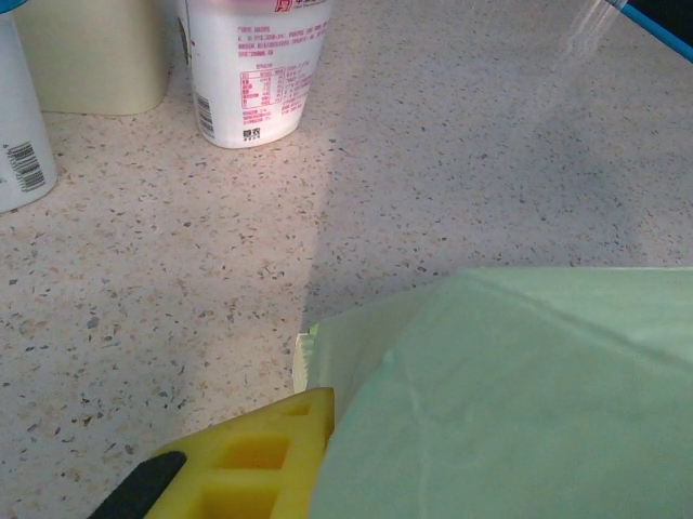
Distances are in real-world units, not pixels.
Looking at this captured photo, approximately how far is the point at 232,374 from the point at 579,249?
21.7 cm

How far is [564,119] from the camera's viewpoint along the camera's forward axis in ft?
1.159

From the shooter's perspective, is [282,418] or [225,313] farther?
[225,313]

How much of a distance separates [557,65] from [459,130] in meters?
0.192

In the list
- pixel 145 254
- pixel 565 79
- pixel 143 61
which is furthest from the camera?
pixel 565 79

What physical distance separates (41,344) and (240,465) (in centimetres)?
13.5

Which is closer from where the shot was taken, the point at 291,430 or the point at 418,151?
the point at 291,430

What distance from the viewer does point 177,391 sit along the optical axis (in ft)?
0.531

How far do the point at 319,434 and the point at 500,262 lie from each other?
0.195 m

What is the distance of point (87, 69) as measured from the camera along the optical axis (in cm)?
21.6

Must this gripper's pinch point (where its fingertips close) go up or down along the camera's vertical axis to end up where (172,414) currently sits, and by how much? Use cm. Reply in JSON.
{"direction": "down", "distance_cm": 2.4}

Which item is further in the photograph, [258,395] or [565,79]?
[565,79]

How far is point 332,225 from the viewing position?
22.9cm

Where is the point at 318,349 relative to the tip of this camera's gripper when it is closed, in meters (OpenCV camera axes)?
(-0.013, 0.005, 0.087)

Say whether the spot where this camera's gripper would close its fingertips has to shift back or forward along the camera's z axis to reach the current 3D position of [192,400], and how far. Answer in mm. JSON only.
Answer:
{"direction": "forward", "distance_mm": 68}

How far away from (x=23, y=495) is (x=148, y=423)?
0.040 m

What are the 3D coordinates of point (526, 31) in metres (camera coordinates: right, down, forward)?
(0.194, -0.245, 0.450)

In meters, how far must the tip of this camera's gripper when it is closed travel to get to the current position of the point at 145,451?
0.097

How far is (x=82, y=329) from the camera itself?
0.553 feet

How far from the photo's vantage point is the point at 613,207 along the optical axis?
29.4 centimetres

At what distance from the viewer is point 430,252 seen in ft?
0.763

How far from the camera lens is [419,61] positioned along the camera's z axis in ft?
1.181

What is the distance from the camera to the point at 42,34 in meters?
0.198

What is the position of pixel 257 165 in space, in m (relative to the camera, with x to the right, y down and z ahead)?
(-0.052, -0.054, 0.244)

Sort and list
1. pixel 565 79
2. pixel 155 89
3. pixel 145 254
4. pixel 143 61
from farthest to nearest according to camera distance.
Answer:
1. pixel 565 79
2. pixel 155 89
3. pixel 143 61
4. pixel 145 254

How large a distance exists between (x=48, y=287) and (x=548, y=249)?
260 mm

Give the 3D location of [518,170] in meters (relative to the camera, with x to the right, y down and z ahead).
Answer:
(0.121, -0.062, 0.295)
